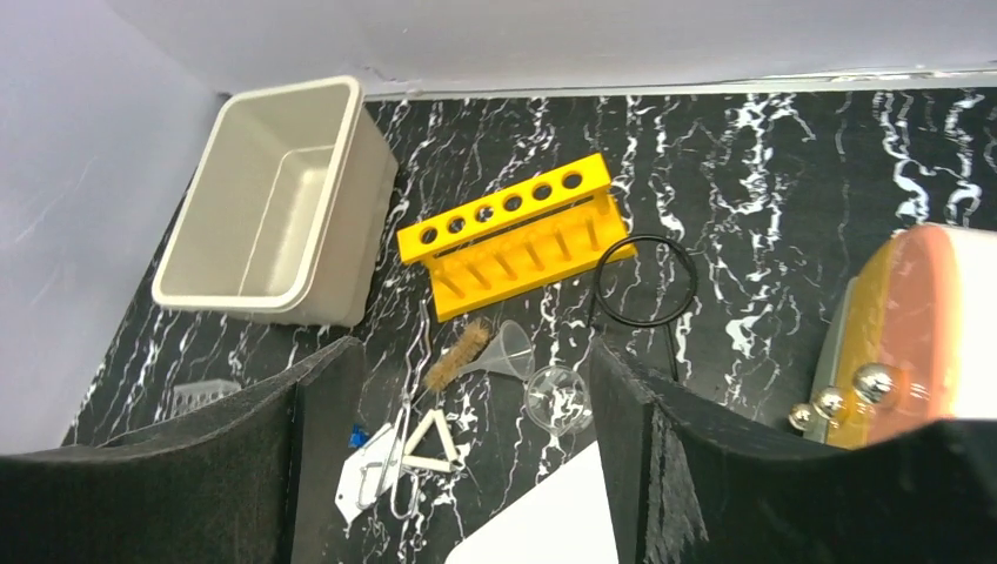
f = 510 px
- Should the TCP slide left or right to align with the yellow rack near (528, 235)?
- right
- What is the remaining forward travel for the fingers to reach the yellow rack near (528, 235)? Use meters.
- 0.306 m
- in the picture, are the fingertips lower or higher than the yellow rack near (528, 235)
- lower
